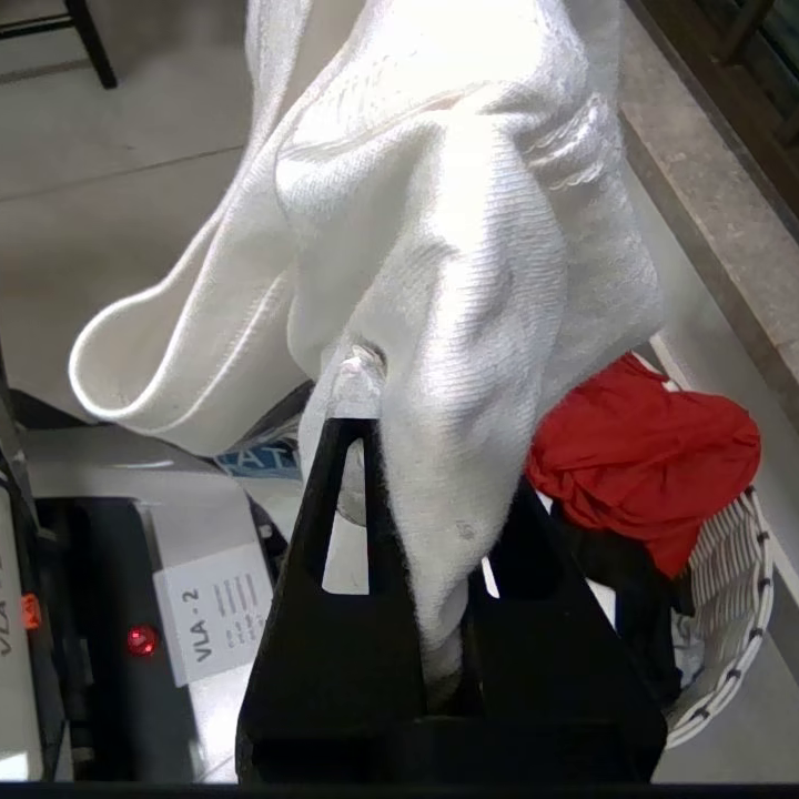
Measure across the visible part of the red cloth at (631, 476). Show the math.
Physical span ≈ 13.0 cm
Edge pixels: (602, 528), (680, 391)
Span in pixels = √((680 - 602)² + (528 - 391)²) = 158 px
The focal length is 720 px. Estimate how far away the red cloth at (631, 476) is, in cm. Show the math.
Depth = focal length × physical span / span in pixels = 720 × 13.0 / 158 = 59.2 cm
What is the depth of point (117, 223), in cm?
122.3
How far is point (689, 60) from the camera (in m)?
0.849
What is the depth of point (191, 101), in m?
1.320
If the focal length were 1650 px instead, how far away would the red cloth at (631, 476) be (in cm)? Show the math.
Depth = focal length × physical span / span in pixels = 1650 × 13.0 / 158 = 135.8 cm
